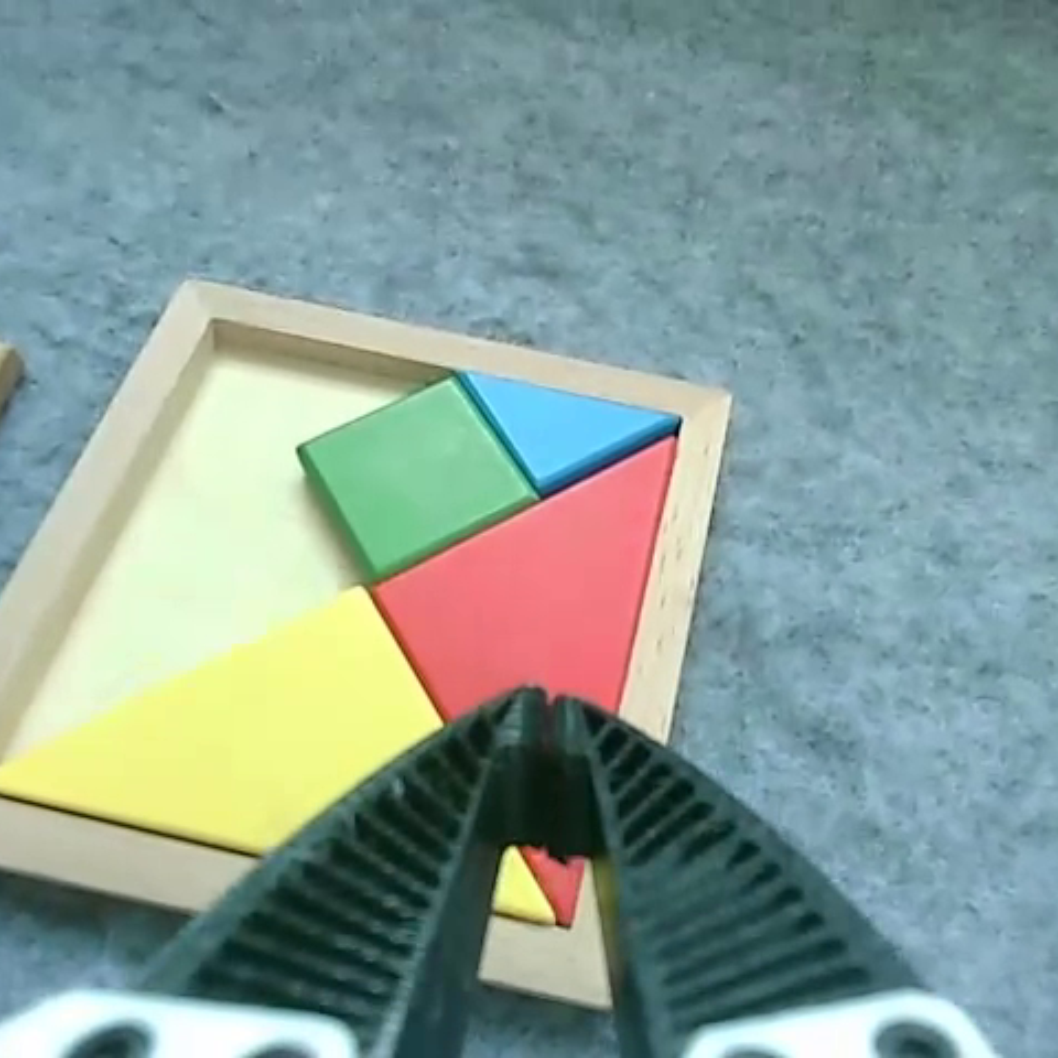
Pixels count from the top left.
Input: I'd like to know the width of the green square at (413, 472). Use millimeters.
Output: Roughly 35mm.
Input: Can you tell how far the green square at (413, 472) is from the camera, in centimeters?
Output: The green square at (413, 472) sits about 19.2cm away.
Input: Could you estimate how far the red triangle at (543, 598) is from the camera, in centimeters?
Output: Approximately 18.1cm.
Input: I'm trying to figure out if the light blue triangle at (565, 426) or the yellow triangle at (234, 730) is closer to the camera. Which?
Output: The yellow triangle is closest.
